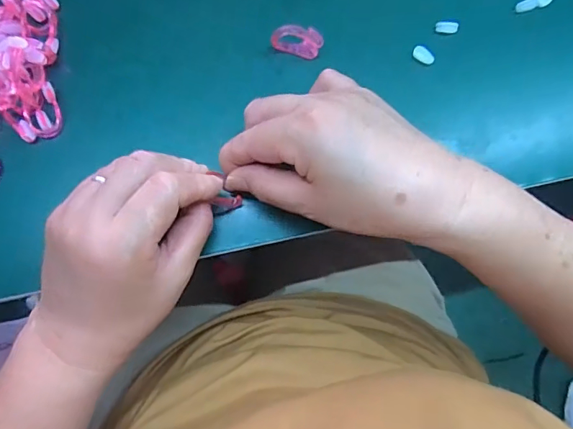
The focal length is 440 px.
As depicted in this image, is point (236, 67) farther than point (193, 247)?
Yes

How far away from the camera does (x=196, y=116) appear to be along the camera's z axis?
12.33 inches

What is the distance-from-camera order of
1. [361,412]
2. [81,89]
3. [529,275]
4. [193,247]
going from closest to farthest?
[361,412], [529,275], [193,247], [81,89]

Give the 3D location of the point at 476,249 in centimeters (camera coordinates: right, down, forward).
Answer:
(10.0, 1.8, 23.5)

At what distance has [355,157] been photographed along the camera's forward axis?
0.226 meters

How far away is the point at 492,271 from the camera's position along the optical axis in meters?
0.243

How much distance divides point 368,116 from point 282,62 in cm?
10.8

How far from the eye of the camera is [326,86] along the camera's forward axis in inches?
11.28

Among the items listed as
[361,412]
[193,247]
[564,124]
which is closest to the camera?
[361,412]

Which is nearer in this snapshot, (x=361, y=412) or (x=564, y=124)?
(x=361, y=412)

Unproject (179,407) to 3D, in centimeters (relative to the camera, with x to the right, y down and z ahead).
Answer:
(-6.4, 11.5, 26.5)

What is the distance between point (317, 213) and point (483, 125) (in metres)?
0.170

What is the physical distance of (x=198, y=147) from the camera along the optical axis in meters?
0.308

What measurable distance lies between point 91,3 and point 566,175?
369 mm

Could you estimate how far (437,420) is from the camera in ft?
0.648

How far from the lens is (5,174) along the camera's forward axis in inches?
11.80

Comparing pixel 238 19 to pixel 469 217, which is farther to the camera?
pixel 238 19

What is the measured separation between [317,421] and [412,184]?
12.8 centimetres

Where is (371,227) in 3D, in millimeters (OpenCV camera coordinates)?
(46, 7, 241)

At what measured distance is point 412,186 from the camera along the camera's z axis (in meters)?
0.227

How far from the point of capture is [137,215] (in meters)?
0.223

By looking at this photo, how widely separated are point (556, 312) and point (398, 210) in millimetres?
114

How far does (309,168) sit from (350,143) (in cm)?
2.5
